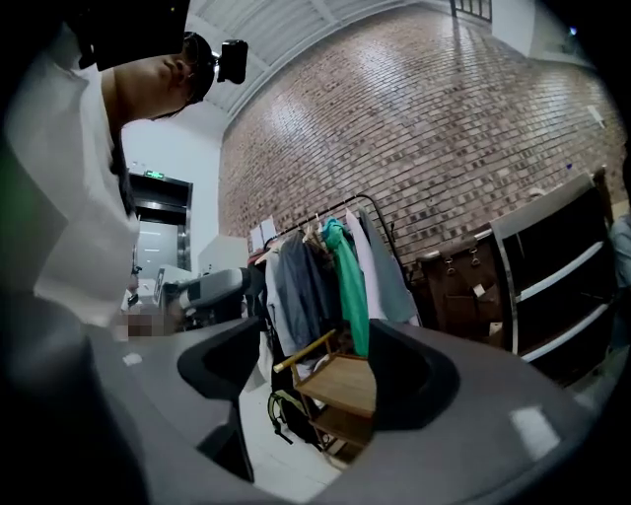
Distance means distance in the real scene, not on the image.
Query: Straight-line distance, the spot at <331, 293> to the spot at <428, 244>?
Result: 72.9 cm
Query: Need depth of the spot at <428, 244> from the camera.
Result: 83.1 cm
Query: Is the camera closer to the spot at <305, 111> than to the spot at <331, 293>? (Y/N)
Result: N
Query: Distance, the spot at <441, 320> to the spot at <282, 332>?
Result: 80.5 cm
